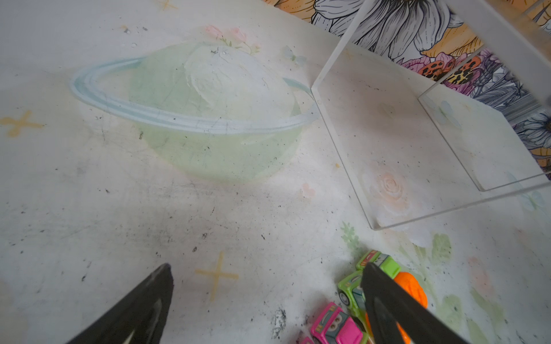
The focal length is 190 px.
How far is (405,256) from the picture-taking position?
8.74 inches

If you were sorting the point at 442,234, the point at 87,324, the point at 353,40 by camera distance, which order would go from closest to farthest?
the point at 87,324 → the point at 442,234 → the point at 353,40

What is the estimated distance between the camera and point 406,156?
0.309 metres

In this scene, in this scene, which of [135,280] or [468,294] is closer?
[135,280]

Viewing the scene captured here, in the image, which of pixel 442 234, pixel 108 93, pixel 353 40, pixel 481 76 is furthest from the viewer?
pixel 481 76

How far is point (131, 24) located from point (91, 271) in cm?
24.7

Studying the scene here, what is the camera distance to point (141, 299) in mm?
73

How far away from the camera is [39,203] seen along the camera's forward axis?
131 mm

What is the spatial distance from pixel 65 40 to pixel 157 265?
223 mm

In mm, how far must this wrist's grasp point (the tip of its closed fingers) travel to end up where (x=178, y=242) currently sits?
89

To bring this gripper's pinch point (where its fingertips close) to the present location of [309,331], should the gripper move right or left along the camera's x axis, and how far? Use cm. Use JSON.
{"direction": "right", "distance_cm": 3.4}

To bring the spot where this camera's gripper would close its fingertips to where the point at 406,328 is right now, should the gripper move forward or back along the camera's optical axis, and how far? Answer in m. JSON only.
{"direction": "back", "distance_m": 0.027}

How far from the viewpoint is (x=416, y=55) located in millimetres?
474

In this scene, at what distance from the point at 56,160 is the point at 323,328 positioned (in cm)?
23.2

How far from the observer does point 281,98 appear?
26.4 centimetres

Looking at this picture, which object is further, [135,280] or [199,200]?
[199,200]

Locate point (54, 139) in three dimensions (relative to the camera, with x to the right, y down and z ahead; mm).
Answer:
(-167, -19, 150)

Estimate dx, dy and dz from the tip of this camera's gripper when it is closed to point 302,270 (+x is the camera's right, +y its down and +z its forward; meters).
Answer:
(0.031, 0.037, 0.080)

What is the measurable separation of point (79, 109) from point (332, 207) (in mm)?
254

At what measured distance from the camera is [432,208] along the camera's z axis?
27.7 centimetres

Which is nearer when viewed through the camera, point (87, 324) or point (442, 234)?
point (87, 324)

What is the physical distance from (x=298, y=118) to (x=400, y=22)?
1.209 ft

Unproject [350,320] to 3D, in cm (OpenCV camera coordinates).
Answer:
(6.0, 10.7, 14.3)

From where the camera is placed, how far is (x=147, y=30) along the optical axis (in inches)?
9.15

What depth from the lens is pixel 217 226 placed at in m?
0.165

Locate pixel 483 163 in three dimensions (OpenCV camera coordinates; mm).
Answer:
(441, -5, 396)

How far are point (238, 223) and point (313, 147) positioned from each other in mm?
131
